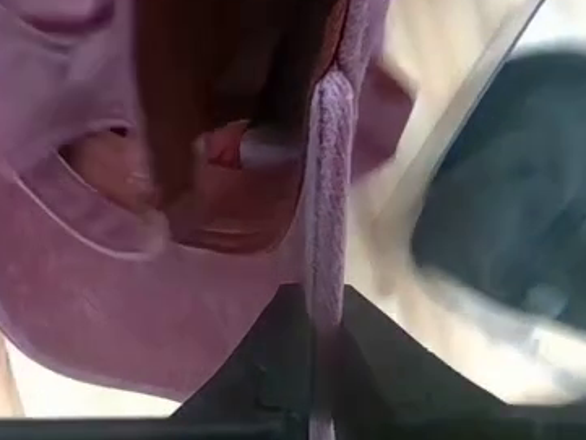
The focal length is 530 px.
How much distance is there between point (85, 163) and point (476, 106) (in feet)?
0.790

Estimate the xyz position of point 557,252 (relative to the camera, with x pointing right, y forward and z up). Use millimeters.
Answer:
(130, 267, -16)

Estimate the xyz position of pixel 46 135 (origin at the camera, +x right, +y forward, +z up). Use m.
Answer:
(-0.074, 0.154, 0.025)

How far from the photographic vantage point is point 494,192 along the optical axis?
0.907 ft

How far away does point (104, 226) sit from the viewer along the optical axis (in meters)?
0.158

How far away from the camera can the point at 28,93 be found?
0.494 feet

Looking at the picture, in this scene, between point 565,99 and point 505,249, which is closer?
point 505,249

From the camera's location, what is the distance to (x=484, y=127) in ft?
0.995

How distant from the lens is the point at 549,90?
30.8 cm

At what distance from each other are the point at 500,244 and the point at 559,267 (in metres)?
0.029

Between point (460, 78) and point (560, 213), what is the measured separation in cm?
16.8

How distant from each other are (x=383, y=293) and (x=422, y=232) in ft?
0.398

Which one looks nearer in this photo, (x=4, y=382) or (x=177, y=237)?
(x=177, y=237)

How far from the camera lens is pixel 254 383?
0.212 feet

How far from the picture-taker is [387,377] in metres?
0.068

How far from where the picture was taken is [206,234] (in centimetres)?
15.5

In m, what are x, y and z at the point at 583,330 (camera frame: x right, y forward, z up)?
(0.132, 0.246, -0.050)

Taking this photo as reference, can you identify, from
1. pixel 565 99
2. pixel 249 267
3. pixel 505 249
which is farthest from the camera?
pixel 565 99

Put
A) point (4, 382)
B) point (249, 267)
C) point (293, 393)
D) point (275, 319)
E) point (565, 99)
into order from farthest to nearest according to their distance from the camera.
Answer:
1. point (4, 382)
2. point (565, 99)
3. point (249, 267)
4. point (275, 319)
5. point (293, 393)

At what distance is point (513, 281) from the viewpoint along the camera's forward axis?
26.1cm

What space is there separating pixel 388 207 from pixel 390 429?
0.342m

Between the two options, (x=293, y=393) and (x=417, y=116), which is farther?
(x=417, y=116)

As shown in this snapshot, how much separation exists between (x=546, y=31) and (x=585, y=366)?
259mm
